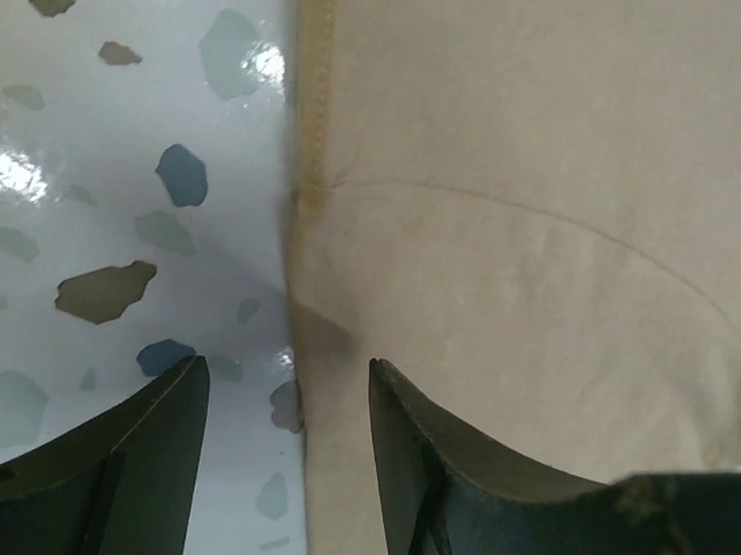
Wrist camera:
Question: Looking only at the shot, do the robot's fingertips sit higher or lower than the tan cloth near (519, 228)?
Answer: lower

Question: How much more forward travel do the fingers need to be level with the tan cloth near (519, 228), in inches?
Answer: 1.5 inches

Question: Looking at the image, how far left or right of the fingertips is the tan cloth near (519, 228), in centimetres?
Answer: right: 7.1 centimetres

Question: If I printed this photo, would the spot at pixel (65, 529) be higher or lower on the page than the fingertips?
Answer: lower

